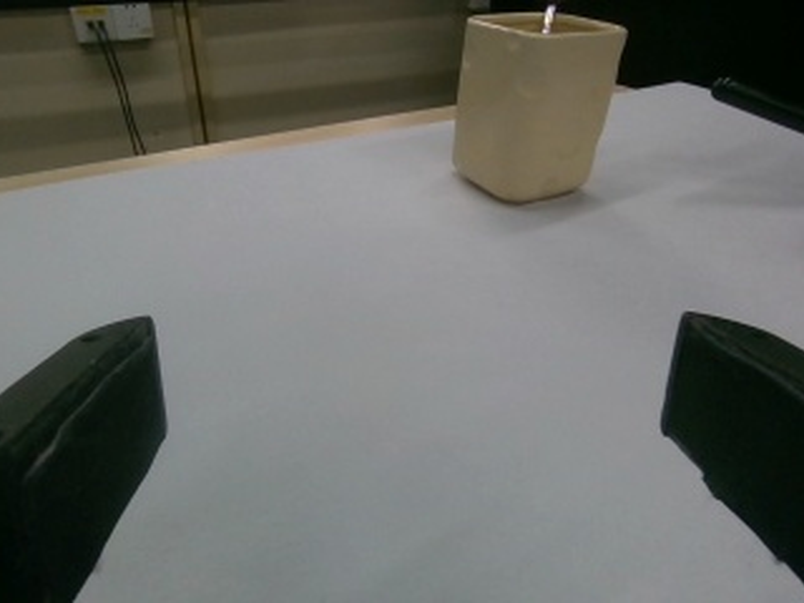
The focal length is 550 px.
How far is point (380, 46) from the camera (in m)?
1.670
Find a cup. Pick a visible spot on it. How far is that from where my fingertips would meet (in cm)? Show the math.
Where the fingertips would meet: at (406, 338), depth ≈ 11.4 cm
Cup: at (538, 76), depth ≈ 32.2 cm
Ahead = object depth - fingertip depth = 32.2 - 11.4 = 20.8 cm
Right of the fingertips ≈ 9.6 cm
Down from the fingertips ≈ -14.1 cm
Straight-line distance = √(ahead² + right² + down²) = √(20.8² + 9.6² + (-14.1)²) = 26.9 cm
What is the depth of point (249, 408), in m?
0.223
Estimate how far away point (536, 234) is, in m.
0.346
